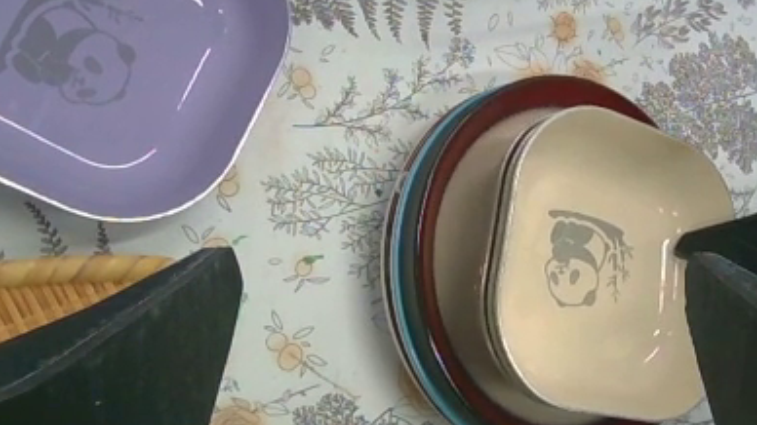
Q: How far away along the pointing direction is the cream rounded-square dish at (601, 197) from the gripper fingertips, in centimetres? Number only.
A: 17.2
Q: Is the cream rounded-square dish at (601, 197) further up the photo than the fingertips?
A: yes
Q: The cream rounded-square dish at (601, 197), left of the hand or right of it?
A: right
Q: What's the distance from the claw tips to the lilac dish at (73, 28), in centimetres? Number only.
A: 25.6
